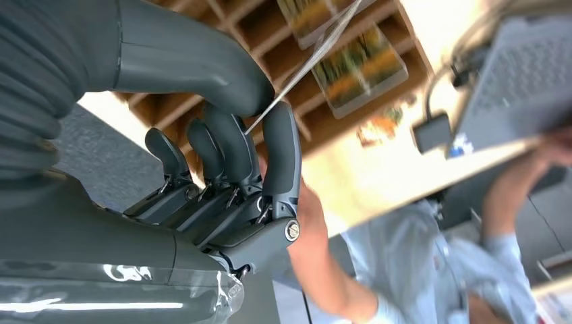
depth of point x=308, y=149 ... 24.0 cm
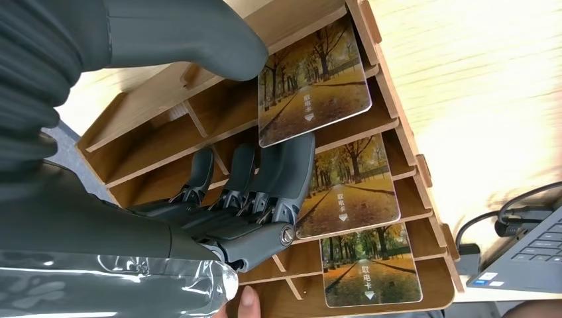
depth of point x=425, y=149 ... 29.3 cm
